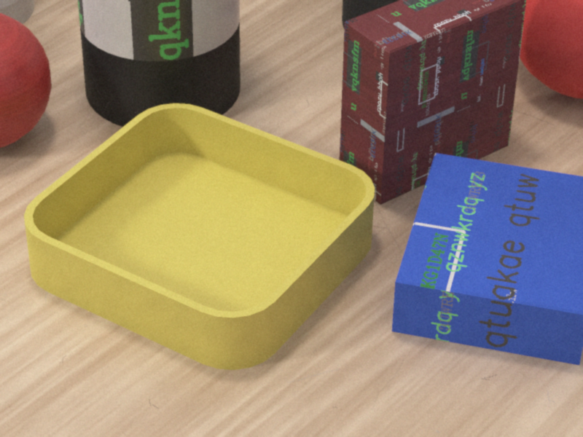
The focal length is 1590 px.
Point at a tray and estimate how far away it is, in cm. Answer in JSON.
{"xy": [201, 234], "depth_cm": 68.8}
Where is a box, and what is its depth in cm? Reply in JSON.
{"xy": [427, 87], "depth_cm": 68.5}
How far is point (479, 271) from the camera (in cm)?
63.2
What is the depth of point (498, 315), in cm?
62.5
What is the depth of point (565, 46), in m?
0.735
